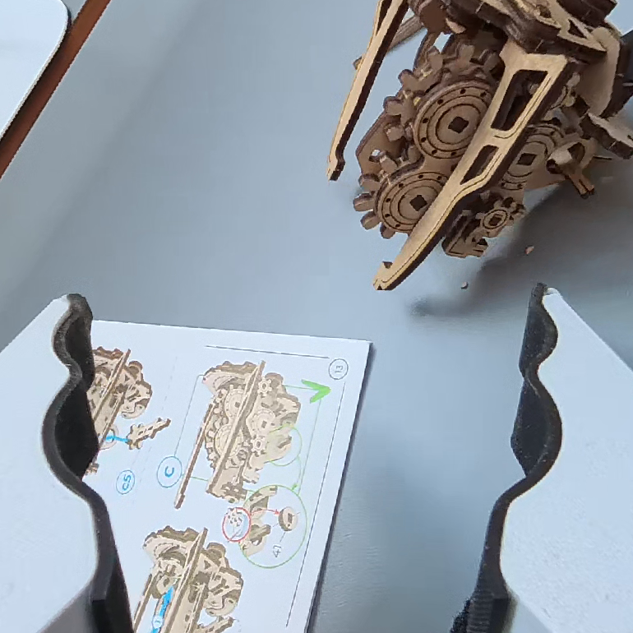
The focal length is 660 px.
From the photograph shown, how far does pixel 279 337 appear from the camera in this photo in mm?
209

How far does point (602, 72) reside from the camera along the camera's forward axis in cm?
14.9

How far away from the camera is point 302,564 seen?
0.578 feet

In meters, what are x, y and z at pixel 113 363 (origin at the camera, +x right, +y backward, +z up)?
(-0.074, -0.238, -0.018)

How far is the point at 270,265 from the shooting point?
0.730ft

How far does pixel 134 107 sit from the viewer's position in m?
0.291

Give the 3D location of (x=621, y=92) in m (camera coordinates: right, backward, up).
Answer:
(0.068, -0.154, 0.050)

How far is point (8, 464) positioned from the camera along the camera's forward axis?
0.086 metres

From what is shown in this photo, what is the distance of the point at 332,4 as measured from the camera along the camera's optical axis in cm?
25.8

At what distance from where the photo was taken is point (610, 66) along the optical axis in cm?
14.8

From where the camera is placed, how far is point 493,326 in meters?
0.179
